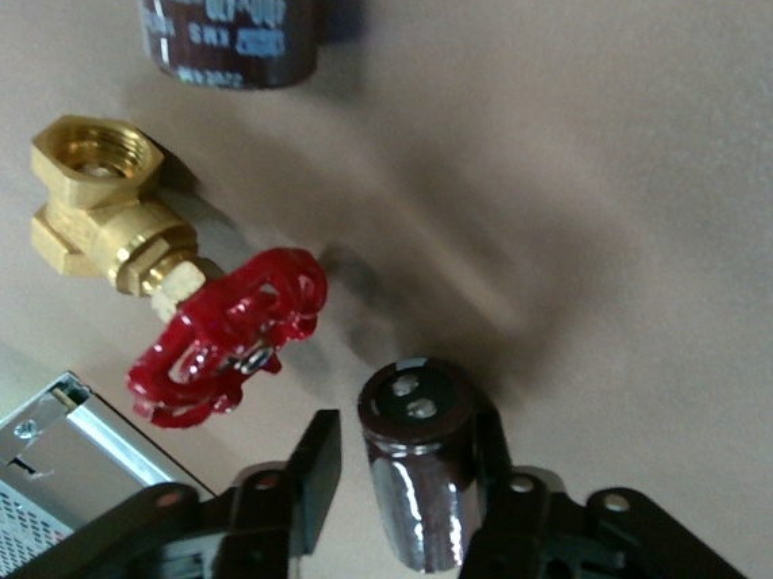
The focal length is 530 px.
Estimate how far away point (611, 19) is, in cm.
8.9
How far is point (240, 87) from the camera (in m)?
0.09
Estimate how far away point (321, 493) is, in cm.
14.0
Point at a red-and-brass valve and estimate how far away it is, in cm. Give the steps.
Location: (103, 223)
Edges: (47, 205), (276, 371)
Size in the image = sqrt((276 - 47)^2 + (371 - 205)^2) = 283 px
Real size: about 6.7 cm
Depth = focal length * real size / size in the image = 530 * 6.7 / 283 = 12.5 cm
